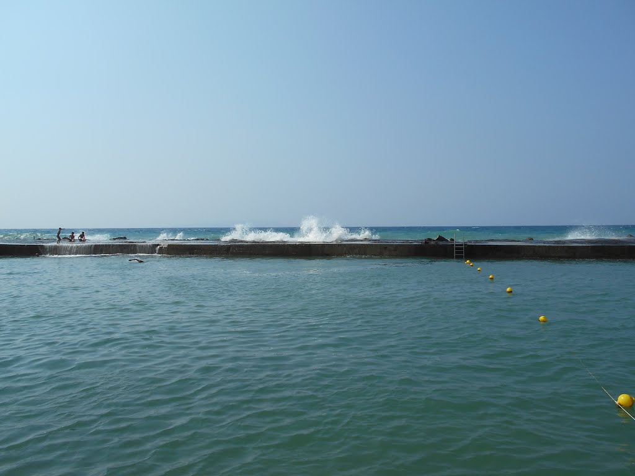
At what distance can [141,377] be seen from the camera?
6.05 meters

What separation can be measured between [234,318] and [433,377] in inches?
194

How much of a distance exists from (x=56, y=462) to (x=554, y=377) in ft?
18.5

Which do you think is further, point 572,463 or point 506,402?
point 506,402

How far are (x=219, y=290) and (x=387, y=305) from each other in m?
5.26

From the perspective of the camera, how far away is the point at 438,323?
900 centimetres

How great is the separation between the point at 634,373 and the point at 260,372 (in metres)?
4.91

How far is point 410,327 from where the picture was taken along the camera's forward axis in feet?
28.4

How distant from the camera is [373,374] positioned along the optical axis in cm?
604

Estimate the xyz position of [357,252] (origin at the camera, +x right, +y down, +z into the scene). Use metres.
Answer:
(2.27, 0.83, 26.25)

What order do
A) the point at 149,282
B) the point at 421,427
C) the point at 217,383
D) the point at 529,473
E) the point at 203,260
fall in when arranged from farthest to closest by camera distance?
the point at 203,260, the point at 149,282, the point at 217,383, the point at 421,427, the point at 529,473

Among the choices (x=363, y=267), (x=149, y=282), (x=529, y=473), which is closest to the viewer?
(x=529, y=473)

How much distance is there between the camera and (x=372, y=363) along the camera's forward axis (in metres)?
6.48

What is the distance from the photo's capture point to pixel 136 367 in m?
6.45

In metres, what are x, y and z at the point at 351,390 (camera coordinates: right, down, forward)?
(0.41, 1.81, 5.48)

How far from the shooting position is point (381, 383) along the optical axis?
18.7 feet

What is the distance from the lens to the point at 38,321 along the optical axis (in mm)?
9555

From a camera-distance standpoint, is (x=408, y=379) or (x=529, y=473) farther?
(x=408, y=379)

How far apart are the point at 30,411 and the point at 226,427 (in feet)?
7.40

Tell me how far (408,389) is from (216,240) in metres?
34.0

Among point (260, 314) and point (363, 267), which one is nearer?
point (260, 314)

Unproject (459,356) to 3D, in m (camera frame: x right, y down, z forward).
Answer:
(2.09, 1.74, 6.82)

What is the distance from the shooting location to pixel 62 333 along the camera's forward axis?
8.48m
